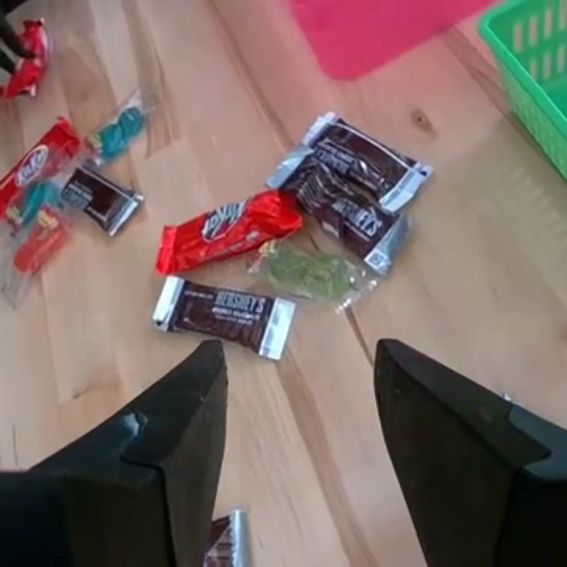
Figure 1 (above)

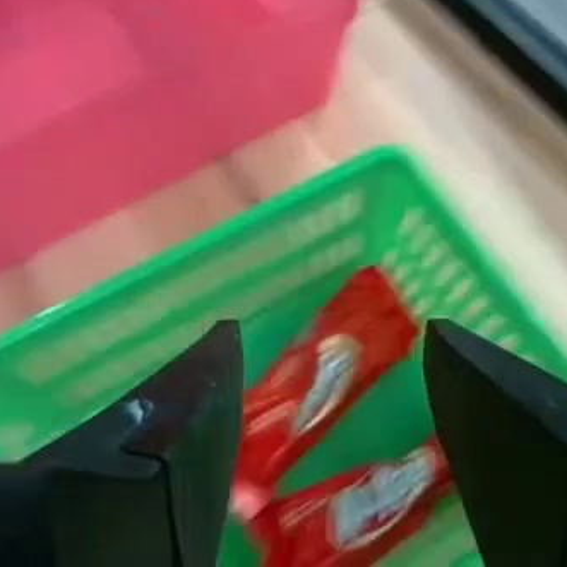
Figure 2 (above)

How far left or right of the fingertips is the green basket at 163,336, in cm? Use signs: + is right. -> -5.5
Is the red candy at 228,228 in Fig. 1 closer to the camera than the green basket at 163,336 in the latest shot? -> No.
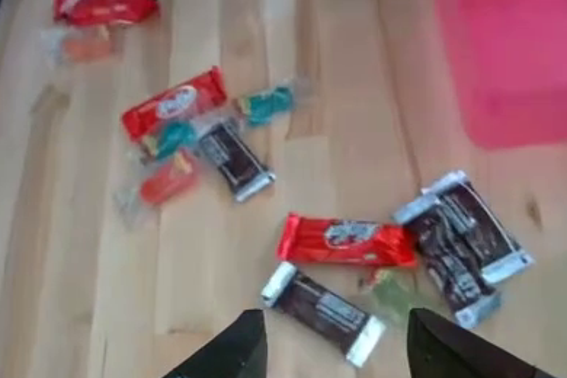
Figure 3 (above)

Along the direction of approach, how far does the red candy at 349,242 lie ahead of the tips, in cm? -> 19.0
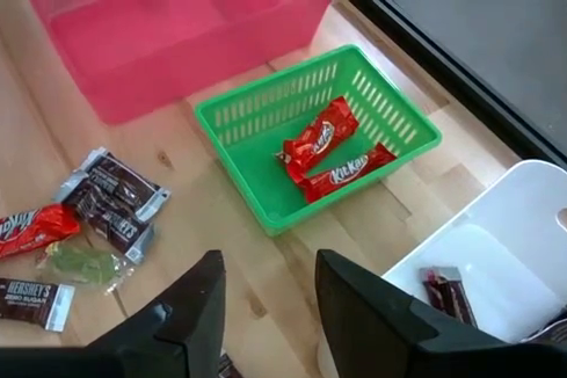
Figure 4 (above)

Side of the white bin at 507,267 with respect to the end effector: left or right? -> right
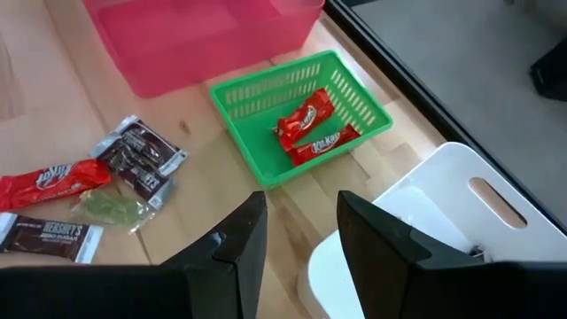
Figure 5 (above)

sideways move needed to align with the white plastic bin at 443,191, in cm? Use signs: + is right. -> 15.5
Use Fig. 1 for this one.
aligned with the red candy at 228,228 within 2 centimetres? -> No.
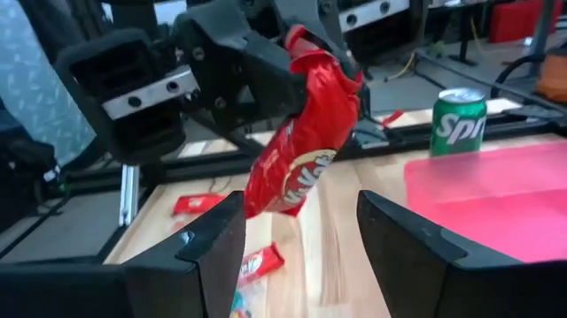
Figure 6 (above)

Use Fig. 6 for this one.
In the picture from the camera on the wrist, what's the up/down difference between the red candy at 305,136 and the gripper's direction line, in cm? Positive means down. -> -3.0
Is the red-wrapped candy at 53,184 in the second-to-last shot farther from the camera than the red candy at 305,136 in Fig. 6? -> Yes.
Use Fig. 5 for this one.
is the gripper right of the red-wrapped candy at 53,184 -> Yes.
